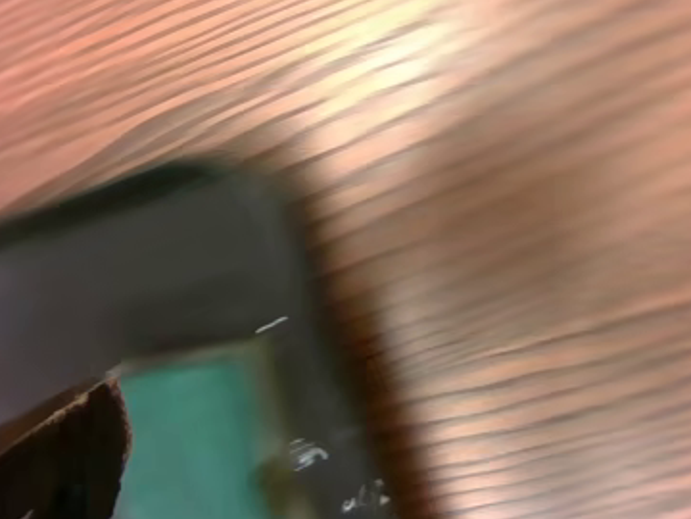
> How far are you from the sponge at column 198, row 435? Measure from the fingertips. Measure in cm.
16.8
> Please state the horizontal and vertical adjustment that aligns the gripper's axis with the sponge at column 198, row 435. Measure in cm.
left 8.3, down 10.9
